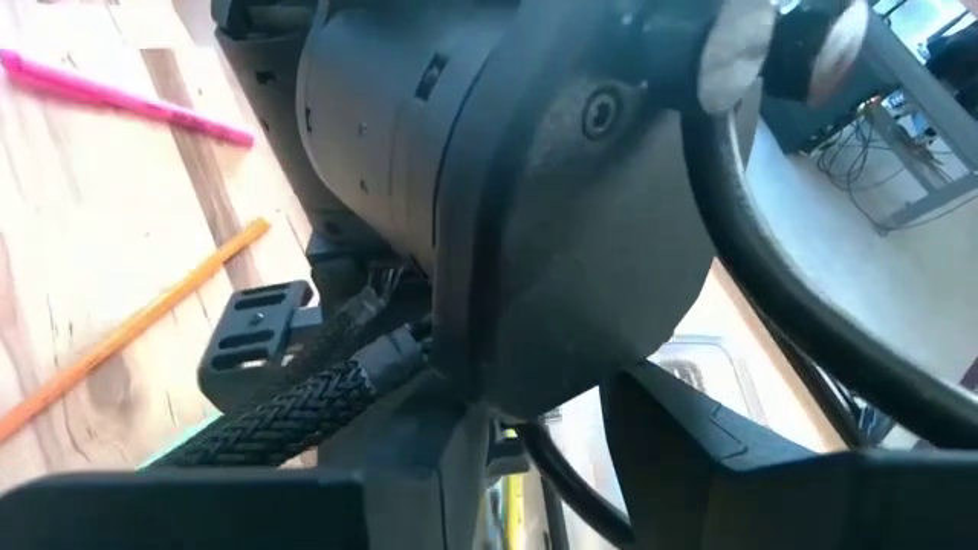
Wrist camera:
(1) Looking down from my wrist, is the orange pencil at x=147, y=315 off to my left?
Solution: yes
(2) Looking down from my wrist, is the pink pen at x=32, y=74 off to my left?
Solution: yes
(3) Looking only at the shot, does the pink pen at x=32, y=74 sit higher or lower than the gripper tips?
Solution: The pink pen at x=32, y=74 is higher in the shot.
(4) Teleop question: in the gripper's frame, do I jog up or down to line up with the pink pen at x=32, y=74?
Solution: In the gripper's frame, the vertical direction toward the pink pen at x=32, y=74 is up.
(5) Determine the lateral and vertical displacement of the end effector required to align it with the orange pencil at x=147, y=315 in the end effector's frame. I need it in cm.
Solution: You'd move 19.9 cm to the left and 5.8 cm down.
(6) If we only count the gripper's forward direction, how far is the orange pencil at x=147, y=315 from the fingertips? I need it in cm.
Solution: Something like 14.6 cm.
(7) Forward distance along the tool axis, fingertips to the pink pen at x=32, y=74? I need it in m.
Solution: Roughly 0.233 m ahead of the tips.
